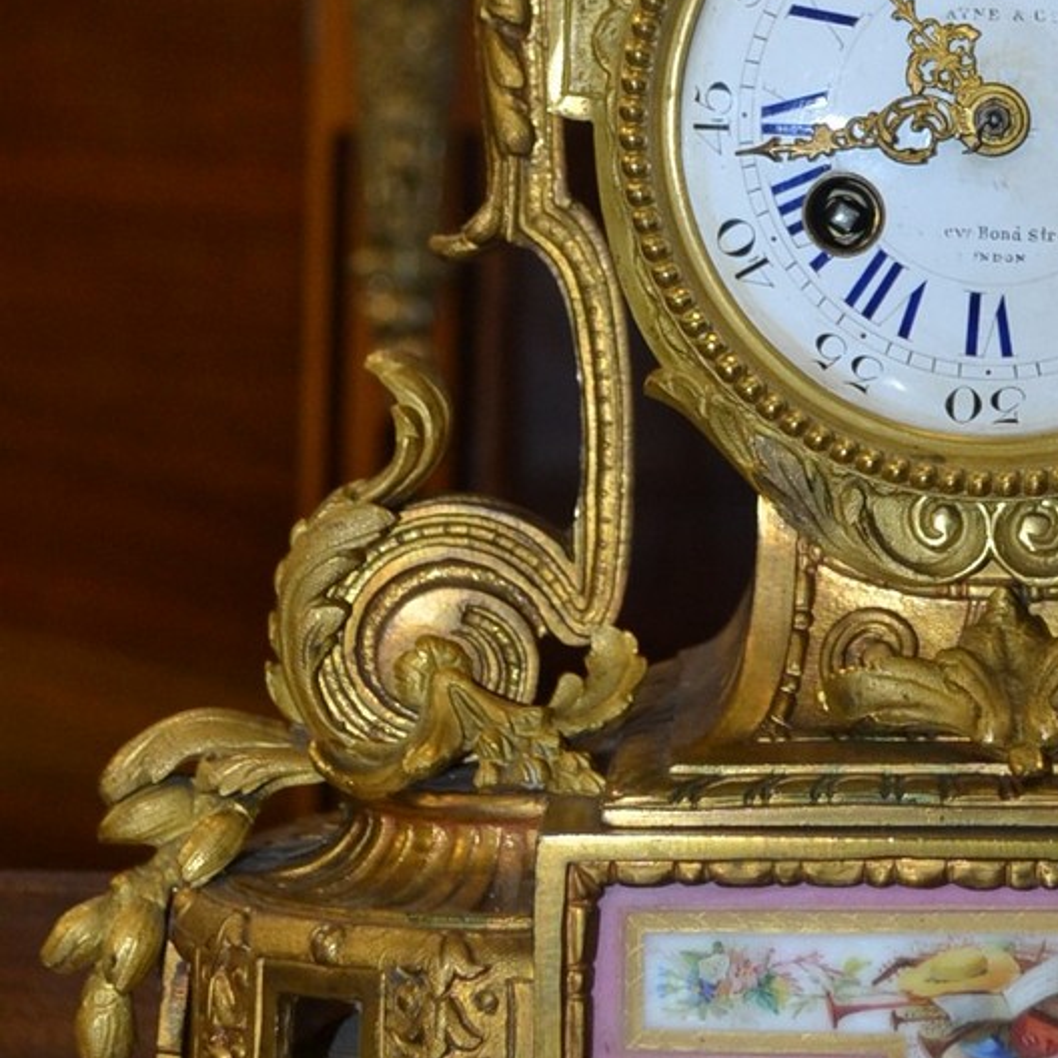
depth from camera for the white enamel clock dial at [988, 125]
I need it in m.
0.763 m.
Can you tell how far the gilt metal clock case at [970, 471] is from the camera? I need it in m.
0.763 m.
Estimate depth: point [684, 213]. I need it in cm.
76.6 cm.
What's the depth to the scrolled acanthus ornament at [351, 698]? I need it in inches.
30.2 in.
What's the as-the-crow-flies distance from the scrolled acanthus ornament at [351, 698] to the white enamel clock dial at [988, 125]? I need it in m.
0.129 m.
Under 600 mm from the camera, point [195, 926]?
No.
